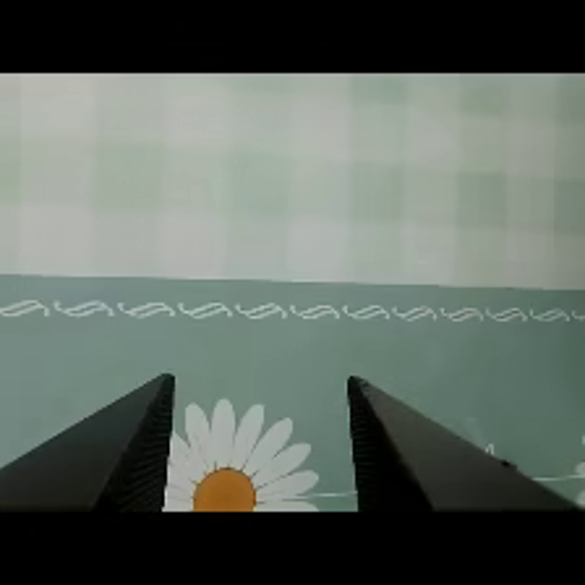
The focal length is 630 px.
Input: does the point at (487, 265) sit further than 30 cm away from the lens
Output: Yes.
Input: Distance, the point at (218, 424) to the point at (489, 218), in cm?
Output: 22.6 cm.
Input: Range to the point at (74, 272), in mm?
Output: 351 mm.
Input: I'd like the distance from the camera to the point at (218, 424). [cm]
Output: 37.1 cm.
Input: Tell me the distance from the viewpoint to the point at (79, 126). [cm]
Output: 35.3 cm.
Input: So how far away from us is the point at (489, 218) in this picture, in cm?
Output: 42.3 cm.
